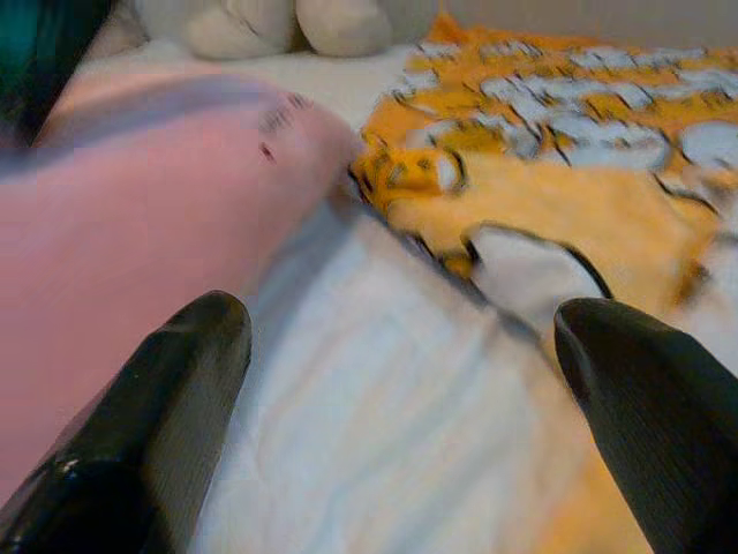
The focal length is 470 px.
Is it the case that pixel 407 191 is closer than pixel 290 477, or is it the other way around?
pixel 290 477

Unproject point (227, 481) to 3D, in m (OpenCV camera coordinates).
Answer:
(-0.068, 0.100, 0.227)

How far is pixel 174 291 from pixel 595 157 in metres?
0.453

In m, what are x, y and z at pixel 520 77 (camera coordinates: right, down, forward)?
(0.265, -0.341, 0.798)

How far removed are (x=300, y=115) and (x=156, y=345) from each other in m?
0.315

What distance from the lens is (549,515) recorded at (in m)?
0.196

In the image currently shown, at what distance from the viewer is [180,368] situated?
2.74 inches

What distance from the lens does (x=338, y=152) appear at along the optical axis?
0.399 meters

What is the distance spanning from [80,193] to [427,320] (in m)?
0.209

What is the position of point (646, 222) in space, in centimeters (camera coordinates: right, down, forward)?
(17.3, -3.3, 28.6)

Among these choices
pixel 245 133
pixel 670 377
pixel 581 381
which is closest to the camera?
pixel 670 377

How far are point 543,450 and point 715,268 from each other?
12.4 cm

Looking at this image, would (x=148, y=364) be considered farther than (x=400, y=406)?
No

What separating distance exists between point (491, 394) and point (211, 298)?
0.651 feet

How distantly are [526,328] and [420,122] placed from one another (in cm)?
40.3

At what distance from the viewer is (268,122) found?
328 millimetres

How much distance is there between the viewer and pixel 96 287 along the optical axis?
20.0 centimetres

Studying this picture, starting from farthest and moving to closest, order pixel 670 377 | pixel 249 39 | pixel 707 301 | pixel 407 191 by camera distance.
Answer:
pixel 249 39
pixel 407 191
pixel 707 301
pixel 670 377

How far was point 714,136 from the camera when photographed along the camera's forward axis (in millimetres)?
537

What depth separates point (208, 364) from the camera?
0.253 ft

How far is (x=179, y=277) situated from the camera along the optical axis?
8.80 inches

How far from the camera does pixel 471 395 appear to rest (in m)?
0.257

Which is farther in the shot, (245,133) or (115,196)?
(245,133)
